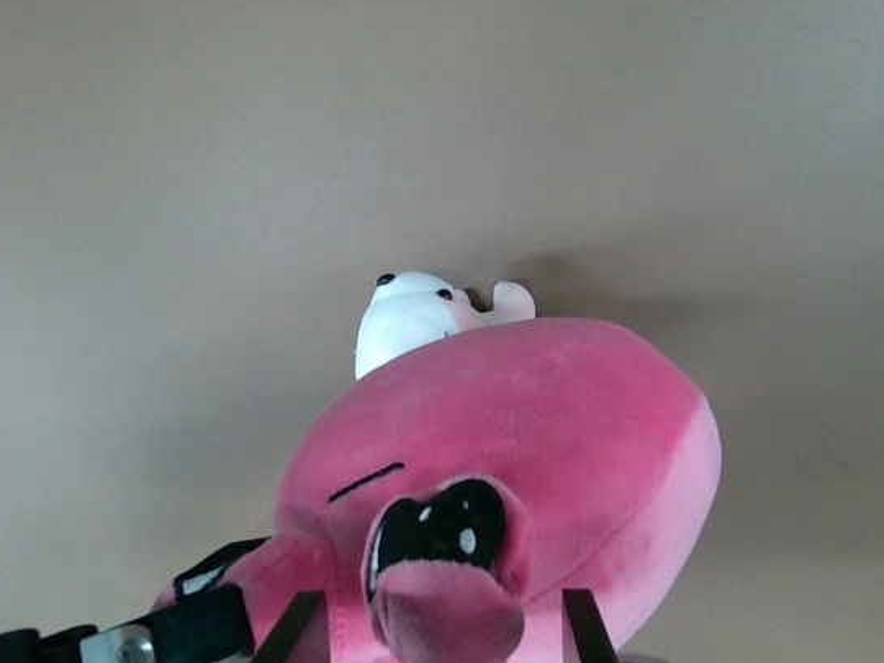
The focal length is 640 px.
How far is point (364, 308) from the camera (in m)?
0.618
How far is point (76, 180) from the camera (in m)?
0.705
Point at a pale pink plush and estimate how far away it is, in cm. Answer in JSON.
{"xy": [591, 436], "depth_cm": 20.2}
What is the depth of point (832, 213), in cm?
44.2
